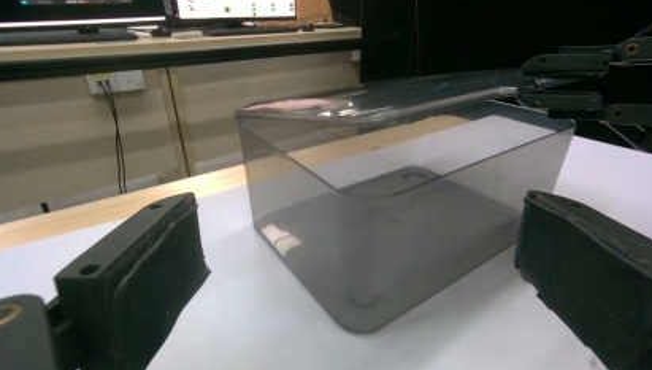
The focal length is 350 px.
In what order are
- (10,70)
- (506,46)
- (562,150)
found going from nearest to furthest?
(562,150) < (10,70) < (506,46)

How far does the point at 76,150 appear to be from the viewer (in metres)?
1.19

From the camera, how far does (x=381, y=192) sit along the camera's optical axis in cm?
37.1

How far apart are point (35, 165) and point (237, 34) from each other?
0.91 meters

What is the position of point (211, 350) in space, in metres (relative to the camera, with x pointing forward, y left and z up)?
(0.202, 0.068, -0.097)

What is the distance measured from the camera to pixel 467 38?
1.27 meters

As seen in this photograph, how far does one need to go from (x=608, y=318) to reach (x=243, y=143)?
0.791ft

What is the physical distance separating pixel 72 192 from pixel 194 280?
1446mm

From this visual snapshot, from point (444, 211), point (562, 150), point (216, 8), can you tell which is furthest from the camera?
point (216, 8)

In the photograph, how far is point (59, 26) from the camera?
1305 mm

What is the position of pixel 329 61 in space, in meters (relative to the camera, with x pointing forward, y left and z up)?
(1.672, -0.014, 0.602)

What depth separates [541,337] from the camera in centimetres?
20.9

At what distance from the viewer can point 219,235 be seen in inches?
11.81

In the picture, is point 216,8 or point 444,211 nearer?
point 444,211

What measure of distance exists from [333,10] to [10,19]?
1.44 metres

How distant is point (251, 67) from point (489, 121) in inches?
51.16

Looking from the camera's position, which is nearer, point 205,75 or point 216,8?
point 205,75

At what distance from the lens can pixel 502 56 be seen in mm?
1195

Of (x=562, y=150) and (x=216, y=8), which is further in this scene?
(x=216, y=8)

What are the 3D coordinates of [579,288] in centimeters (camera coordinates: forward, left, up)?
(7.4, -5.5, -2.2)

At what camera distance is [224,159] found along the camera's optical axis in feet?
5.08

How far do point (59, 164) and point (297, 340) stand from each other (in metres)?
1.33

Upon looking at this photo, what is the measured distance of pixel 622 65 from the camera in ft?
0.62
